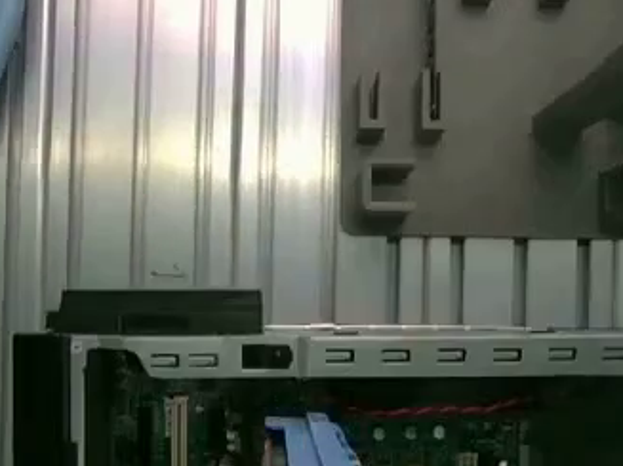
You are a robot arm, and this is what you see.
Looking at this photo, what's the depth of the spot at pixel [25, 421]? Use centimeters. Estimated at 28.7 centimeters.
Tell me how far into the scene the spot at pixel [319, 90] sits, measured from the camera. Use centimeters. 48.7 centimeters from the camera.
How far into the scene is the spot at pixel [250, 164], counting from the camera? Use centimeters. It's 47.9 centimeters away.
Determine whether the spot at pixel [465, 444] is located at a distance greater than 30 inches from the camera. Nope
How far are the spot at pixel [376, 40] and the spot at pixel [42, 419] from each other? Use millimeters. Close to 310 millimeters.
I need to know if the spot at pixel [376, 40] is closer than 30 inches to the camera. Yep
